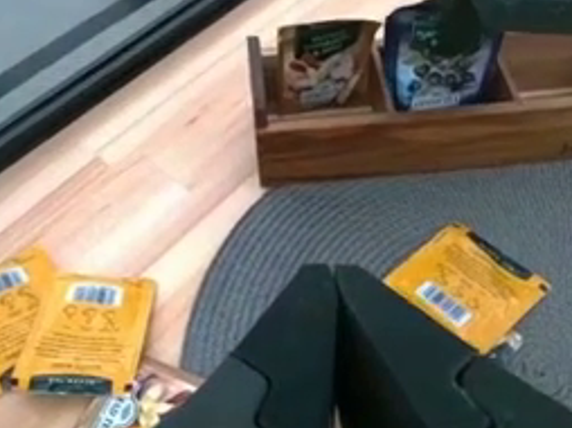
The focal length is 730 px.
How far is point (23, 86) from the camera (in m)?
1.792
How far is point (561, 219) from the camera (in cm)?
44.0
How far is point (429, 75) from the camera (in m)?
0.442
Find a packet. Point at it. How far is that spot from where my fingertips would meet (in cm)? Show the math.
Where the fingertips would meet: pixel (337, 303), depth ≈ 11.0 cm
Packet: pixel (476, 291), depth ≈ 40.0 cm
Ahead = object depth − fingertip depth = 40.0 − 11.0 = 29.0 cm
Right of the fingertips ≈ 10.3 cm
Down from the fingertips ≈ 4.5 cm
Distance = √(ahead² + right² + down²) = √(29.0² + 10.3² + 4.5²) = 31.1 cm
